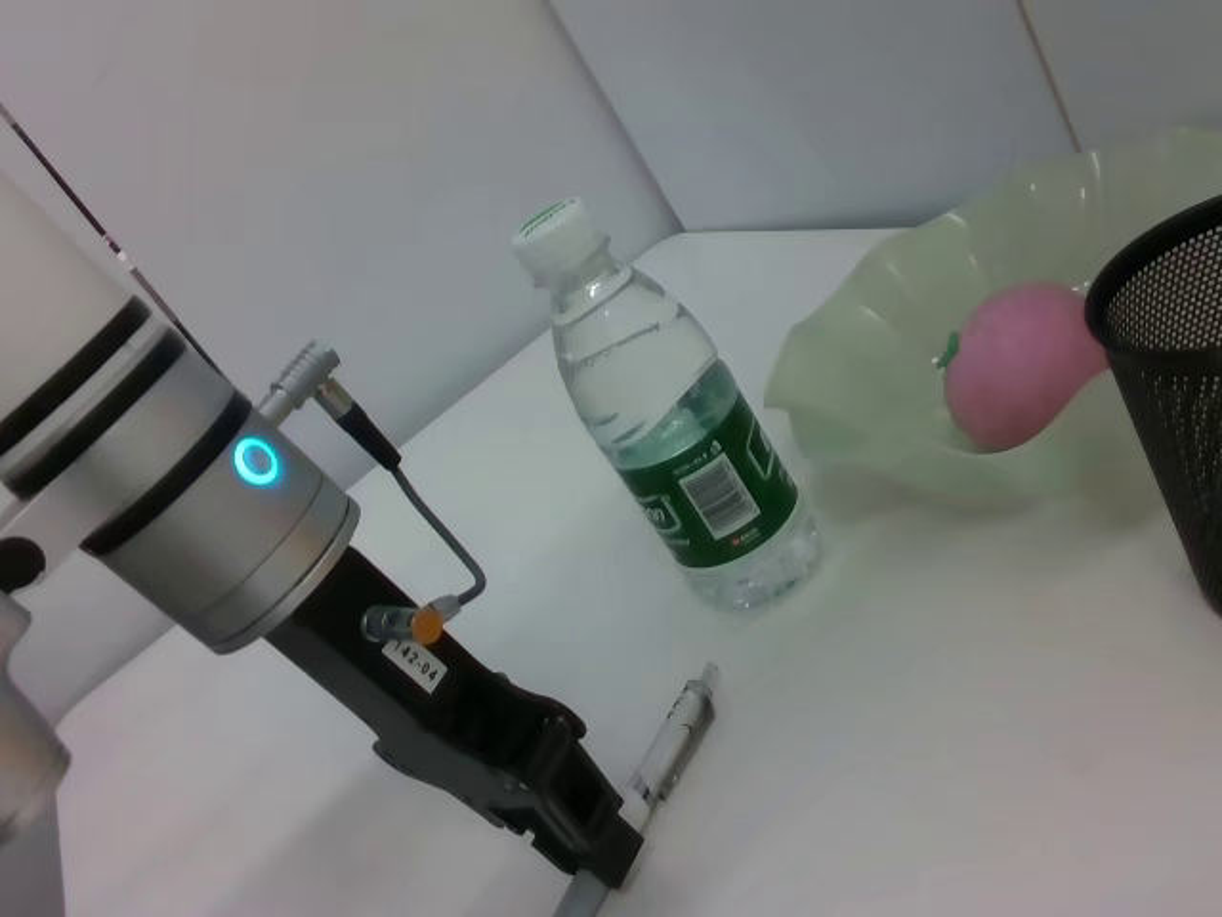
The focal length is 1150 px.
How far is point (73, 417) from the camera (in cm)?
28.1
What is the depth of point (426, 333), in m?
0.897
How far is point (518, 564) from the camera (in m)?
0.621
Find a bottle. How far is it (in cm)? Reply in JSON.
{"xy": [663, 409], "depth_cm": 43.1}
